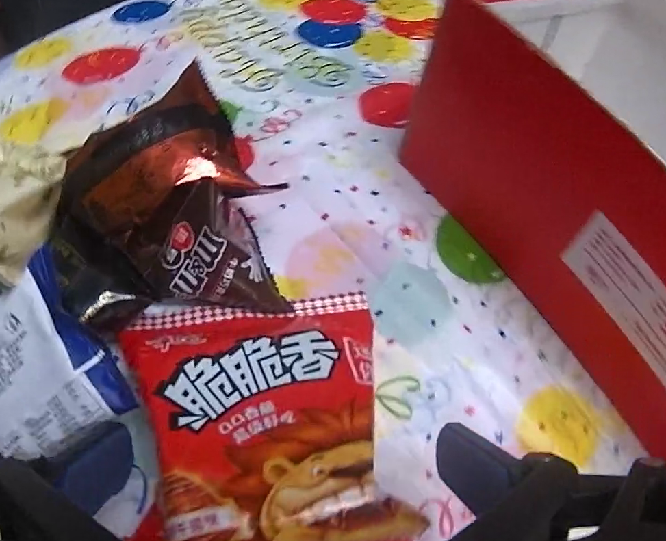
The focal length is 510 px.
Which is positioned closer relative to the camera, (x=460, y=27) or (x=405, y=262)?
(x=460, y=27)

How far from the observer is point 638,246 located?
16.2 centimetres

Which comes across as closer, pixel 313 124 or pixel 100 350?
pixel 100 350

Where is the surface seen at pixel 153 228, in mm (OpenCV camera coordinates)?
(-68, -17, 185)

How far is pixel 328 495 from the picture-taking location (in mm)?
138

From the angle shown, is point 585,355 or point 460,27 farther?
point 585,355

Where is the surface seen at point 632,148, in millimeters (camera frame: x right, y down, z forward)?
(100, -42, 146)

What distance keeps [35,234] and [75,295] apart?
0.04 m

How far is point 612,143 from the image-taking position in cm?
15.2

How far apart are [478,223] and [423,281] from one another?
0.137 ft

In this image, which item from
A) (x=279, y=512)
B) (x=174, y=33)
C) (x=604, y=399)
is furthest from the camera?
(x=174, y=33)

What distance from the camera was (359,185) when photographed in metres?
0.26

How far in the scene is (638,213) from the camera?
156 mm

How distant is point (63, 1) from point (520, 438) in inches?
22.18

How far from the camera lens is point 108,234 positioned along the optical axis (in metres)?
0.18

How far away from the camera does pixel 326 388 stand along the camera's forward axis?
168 millimetres

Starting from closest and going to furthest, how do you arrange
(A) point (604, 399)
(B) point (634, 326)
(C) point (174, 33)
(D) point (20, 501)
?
(D) point (20, 501), (B) point (634, 326), (A) point (604, 399), (C) point (174, 33)

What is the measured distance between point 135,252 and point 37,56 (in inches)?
9.07

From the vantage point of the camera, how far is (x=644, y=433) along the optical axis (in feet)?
0.64

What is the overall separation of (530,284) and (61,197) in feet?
0.69

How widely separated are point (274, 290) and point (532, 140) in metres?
0.12

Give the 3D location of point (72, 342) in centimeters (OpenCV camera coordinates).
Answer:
(-8.5, 2.3, 15.1)

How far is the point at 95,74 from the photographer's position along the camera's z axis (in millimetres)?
288
